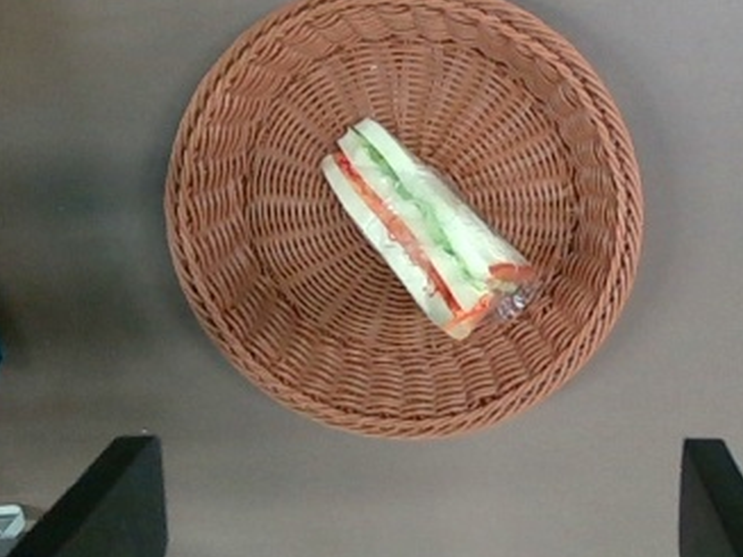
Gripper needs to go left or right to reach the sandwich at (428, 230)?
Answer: Left
